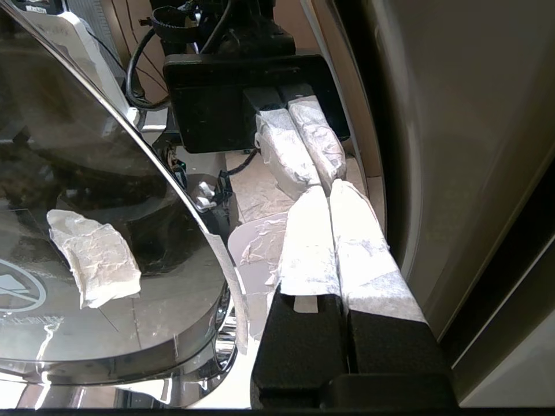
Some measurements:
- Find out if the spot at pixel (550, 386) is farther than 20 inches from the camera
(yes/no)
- No.
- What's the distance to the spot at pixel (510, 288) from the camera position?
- 0.222 meters.
